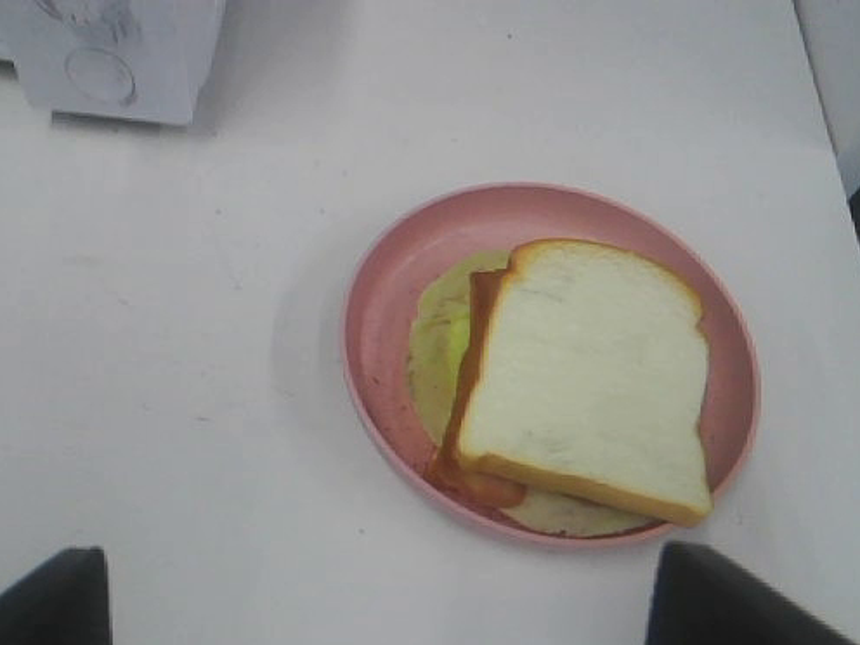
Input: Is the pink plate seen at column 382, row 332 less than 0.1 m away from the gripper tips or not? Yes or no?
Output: no
